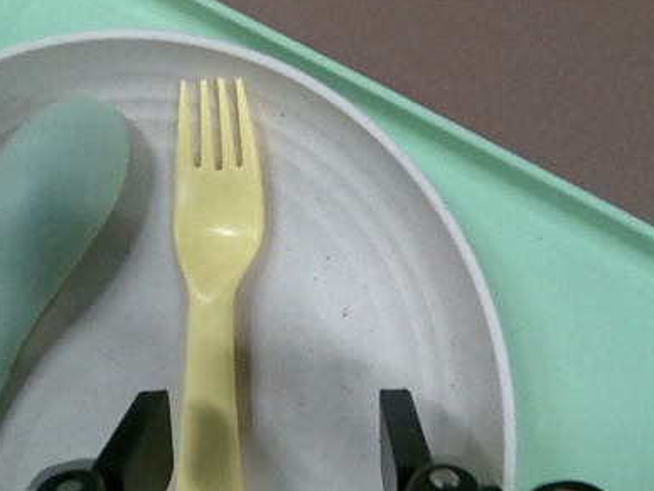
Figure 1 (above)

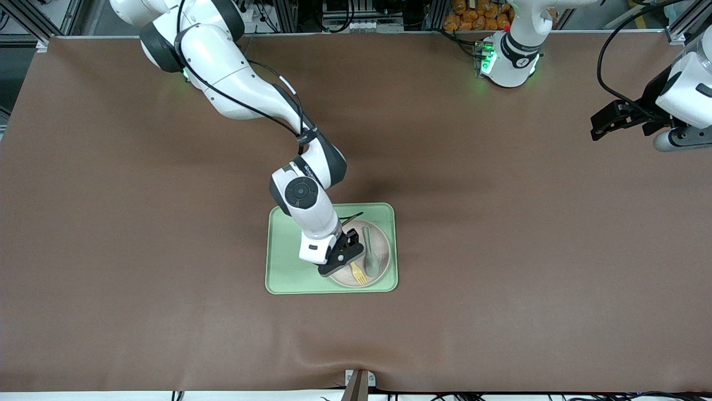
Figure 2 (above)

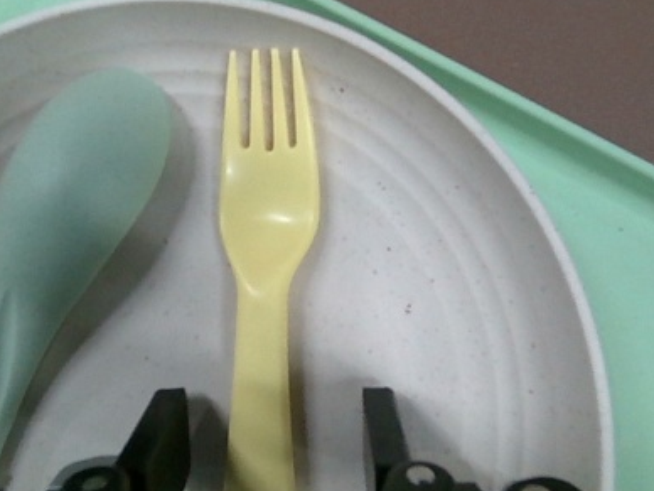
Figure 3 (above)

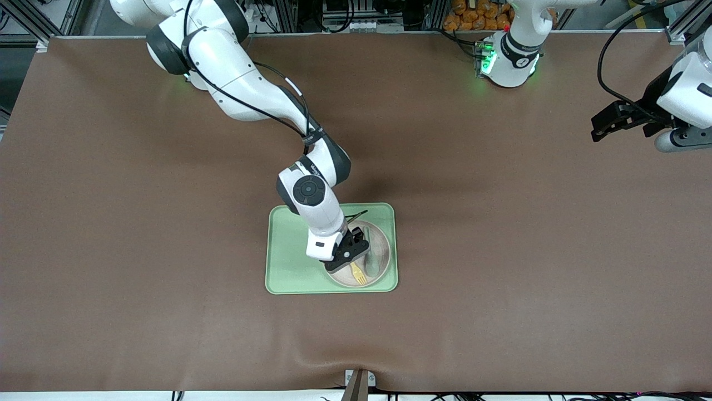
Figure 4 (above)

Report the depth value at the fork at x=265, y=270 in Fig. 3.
Approximately 5.9 inches.

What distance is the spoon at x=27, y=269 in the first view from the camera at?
Approximately 6.2 inches.

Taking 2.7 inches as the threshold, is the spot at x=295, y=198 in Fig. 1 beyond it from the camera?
Yes.

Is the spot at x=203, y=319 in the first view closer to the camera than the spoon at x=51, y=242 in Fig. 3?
No.

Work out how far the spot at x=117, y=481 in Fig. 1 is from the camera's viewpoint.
Approximately 4.9 inches.

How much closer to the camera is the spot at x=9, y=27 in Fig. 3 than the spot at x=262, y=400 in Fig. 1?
1.4 inches.

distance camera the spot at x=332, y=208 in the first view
Approximately 6.8 inches.

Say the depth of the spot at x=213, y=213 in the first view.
Approximately 6.6 inches.

